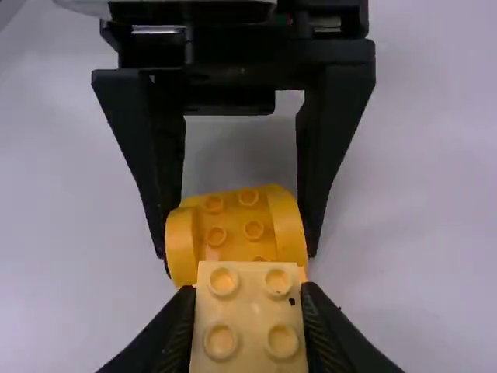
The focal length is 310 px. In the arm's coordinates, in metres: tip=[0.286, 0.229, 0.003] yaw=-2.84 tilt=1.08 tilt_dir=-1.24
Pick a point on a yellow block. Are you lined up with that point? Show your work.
Yellow block: pixel (249, 326)
Spot straight below the gripper: (251, 301)
Offset right in the image ≈ 0.000 m
Offset up in the image ≈ -0.007 m
Image right, in the arm's axes = (cos(yaw), sin(yaw)) = (cos(-2.84), sin(-2.84)) = (-0.955, -0.297)
Image up, in the arm's axes = (-sin(yaw), cos(yaw)) = (0.297, -0.955)
Move = offset right × image right + offset up × image up = 0.000 × (-0.955, -0.297) + (-0.007) × (0.297, -0.955) = (-0.002, 0.007) m
Goal = tip + move = (0.286, 0.229) + (-0.002, 0.007) = (0.284, 0.236) m
Length of the move = √((-0.002)² + 0.007²) = 0.007 m
Lined up (within 0.02 m)? 0.007 < 0.02, so yes
